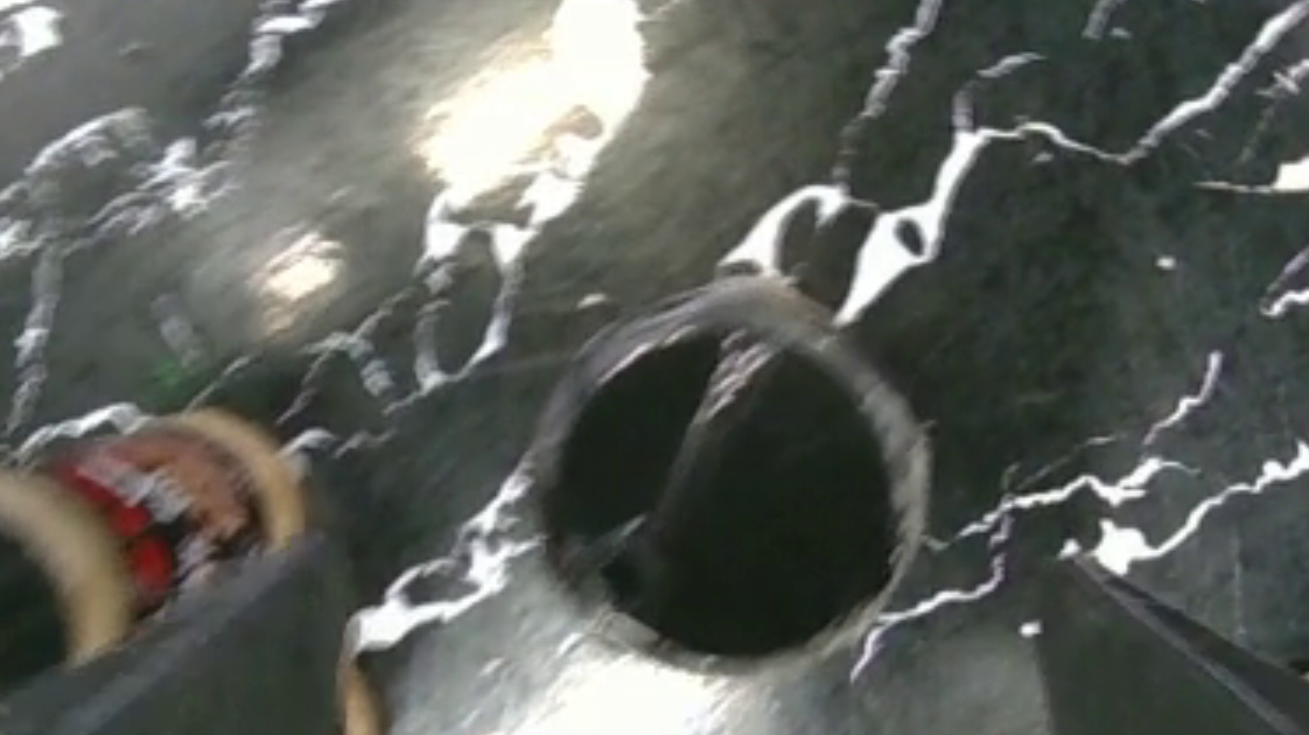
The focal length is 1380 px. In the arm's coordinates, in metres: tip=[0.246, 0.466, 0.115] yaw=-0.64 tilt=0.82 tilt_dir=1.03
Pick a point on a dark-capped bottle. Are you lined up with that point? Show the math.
Dark-capped bottle: pixel (726, 474)
Where the gripper would land if it went straight down: (680, 589)
Gap right in the picture ≈ 0.005 m
Gap up in the picture ≈ 0.013 m
Picture right, in the arm's axes = (cos(yaw), sin(yaw)) = (cos(-0.64), sin(-0.64)) = (0.802, -0.597)
Picture up, in the arm's axes = (-sin(yaw), cos(yaw)) = (0.597, 0.802)
Move = gap right × picture right + gap up × picture up = 0.005 × (0.802, -0.597) + 0.013 × (0.597, 0.802) = (0.012, 0.007) m
Target = tip + move = (0.246, 0.466) + (0.012, 0.007) = (0.258, 0.473) m
Distance to move = √(0.012² + 0.007²) = 0.014 m
Lined up (within 0.02 m)? 0.014 < 0.02, so yes
